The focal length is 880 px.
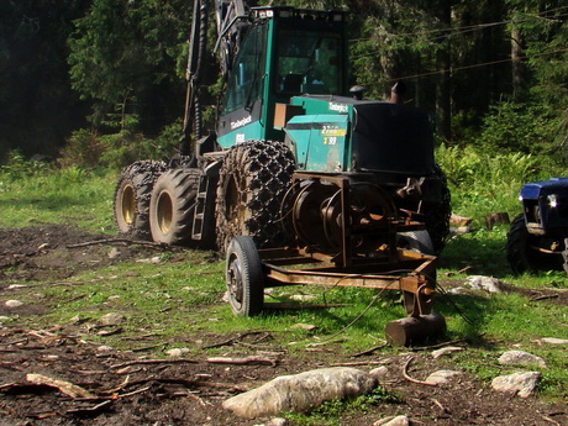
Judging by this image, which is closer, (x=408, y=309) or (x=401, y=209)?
(x=408, y=309)

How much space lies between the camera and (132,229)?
16.0 m

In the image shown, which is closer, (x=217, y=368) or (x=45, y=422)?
(x=45, y=422)

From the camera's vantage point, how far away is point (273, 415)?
18.2 ft

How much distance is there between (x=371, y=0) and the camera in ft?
78.1

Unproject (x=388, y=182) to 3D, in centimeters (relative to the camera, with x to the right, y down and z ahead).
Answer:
(116, -34, 975)

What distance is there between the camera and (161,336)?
8032 millimetres

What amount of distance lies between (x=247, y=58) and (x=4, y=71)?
3003 centimetres

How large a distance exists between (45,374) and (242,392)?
1.55 metres

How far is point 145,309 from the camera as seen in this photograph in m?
9.37

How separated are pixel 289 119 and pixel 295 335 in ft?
14.0

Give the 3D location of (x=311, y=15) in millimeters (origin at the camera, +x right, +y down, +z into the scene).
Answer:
(368, -2623, 11622)

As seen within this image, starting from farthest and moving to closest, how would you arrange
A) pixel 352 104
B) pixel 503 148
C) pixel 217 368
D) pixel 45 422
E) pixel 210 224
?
pixel 503 148
pixel 210 224
pixel 352 104
pixel 217 368
pixel 45 422

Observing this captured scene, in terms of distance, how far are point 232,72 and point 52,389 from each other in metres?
7.81

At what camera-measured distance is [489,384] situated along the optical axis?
6.17m

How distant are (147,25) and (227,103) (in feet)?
60.7

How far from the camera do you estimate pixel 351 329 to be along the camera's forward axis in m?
8.11

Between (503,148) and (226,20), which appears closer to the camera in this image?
(226,20)

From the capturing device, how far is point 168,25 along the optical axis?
30965mm

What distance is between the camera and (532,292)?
9.70m

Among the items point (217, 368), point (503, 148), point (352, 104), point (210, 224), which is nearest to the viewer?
point (217, 368)

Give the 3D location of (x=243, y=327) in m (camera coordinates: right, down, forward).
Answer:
(-0.36, 1.04, 8.18)

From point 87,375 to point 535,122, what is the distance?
52.4ft
